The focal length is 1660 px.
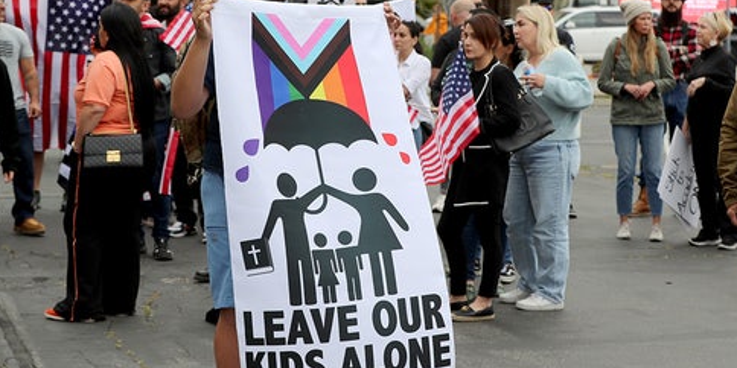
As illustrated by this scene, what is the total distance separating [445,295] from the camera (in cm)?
558

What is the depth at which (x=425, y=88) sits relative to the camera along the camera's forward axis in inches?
549

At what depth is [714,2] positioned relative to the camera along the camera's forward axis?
47.6 metres

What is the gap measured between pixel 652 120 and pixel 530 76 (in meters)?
3.37

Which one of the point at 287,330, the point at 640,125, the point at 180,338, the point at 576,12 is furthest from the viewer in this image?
the point at 576,12

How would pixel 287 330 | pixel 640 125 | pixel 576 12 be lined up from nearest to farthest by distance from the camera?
pixel 287 330, pixel 640 125, pixel 576 12

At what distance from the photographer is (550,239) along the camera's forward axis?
9969 millimetres

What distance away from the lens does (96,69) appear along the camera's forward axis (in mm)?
9348

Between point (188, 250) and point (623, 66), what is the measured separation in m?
3.78

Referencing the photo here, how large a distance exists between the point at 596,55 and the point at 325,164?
140 feet

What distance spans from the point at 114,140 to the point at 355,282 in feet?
13.5

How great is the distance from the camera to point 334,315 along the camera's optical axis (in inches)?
214

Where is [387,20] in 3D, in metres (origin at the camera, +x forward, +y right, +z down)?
(5.90, 0.07, -0.58)

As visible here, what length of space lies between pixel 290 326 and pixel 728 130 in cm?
302

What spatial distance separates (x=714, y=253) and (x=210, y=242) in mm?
7488

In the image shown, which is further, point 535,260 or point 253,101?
point 535,260

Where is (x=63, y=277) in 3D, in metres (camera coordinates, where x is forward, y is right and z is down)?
(11.05, -2.03, 0.62)

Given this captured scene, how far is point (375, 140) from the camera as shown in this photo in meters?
5.68

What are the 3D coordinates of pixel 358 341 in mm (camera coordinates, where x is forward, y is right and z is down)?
(5420, -32, 514)

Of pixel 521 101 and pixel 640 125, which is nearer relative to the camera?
pixel 521 101

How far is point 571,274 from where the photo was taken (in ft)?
37.6

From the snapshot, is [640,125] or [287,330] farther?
[640,125]

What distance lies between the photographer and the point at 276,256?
17.9 ft
